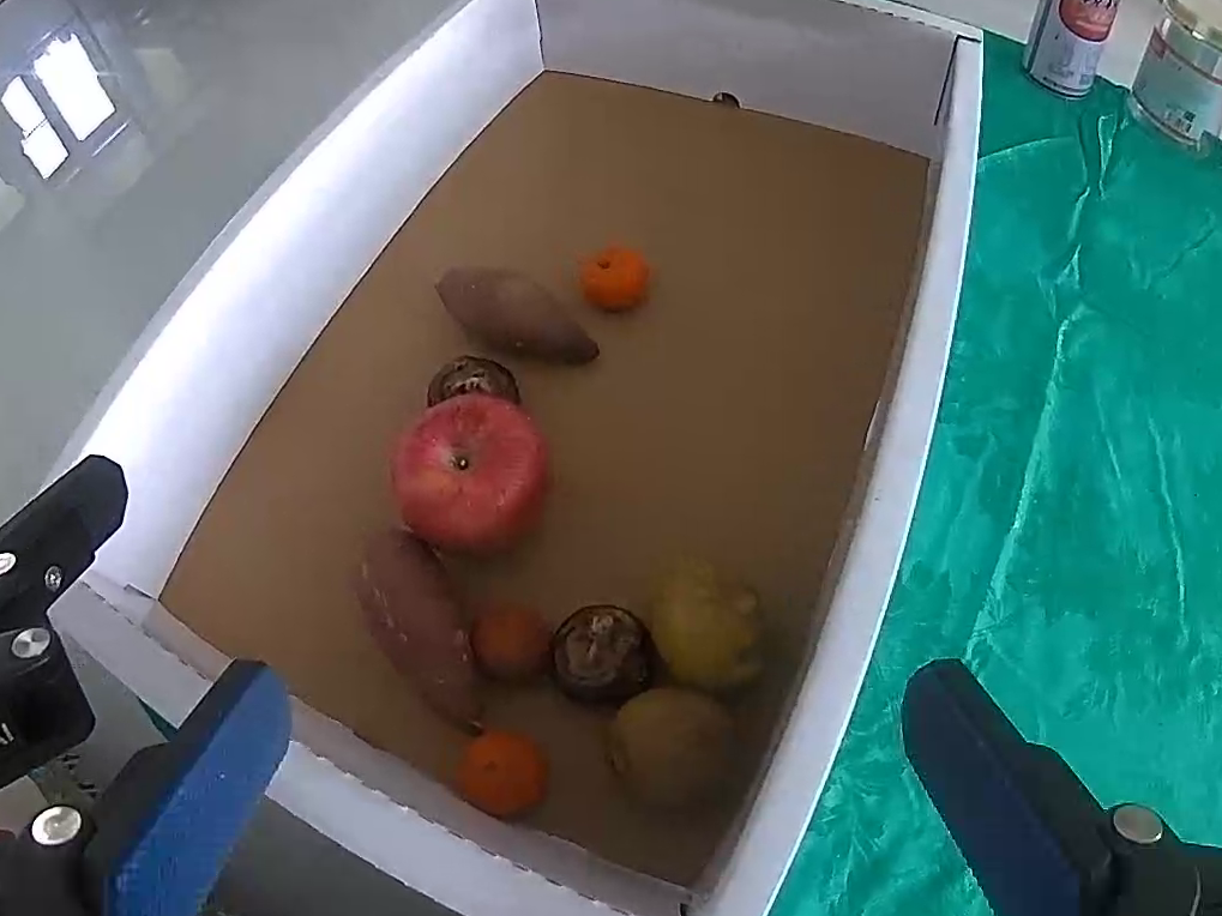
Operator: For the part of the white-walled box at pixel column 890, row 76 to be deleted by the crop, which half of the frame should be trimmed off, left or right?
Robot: Right
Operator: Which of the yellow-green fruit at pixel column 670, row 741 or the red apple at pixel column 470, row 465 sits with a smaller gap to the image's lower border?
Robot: The yellow-green fruit
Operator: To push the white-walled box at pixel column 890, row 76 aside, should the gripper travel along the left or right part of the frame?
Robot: Right
